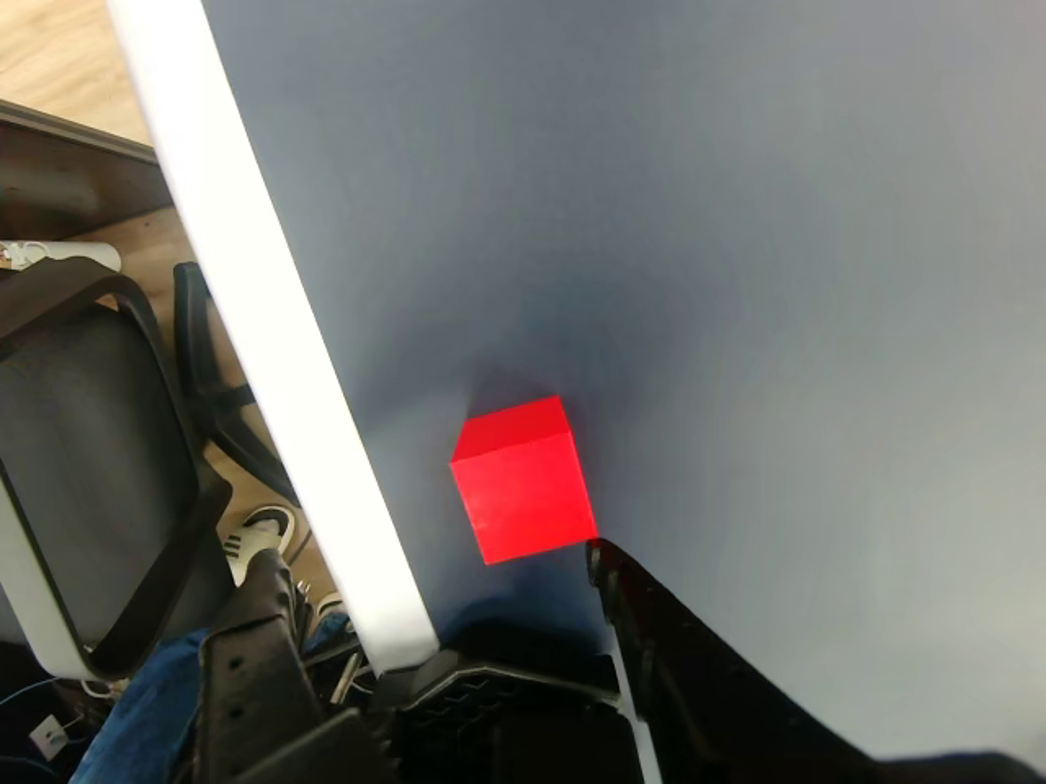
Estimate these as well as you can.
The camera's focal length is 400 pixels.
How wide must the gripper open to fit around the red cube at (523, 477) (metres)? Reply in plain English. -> About 0.035 meters, judging by the image.
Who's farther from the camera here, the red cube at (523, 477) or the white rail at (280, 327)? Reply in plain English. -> The white rail is further.
